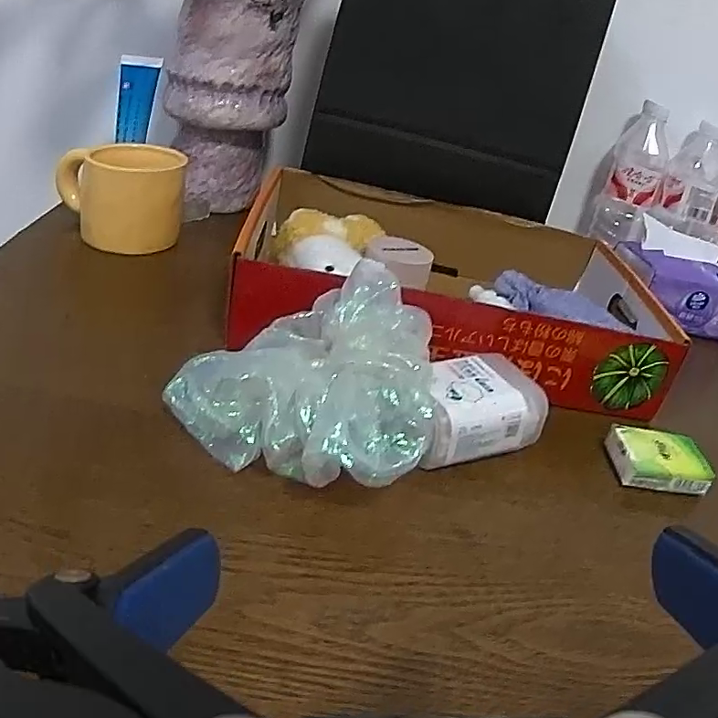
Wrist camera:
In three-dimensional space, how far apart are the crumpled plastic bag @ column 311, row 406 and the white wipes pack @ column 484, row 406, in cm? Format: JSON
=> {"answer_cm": 11.1}
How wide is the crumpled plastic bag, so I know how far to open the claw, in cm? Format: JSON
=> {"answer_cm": 13.3}
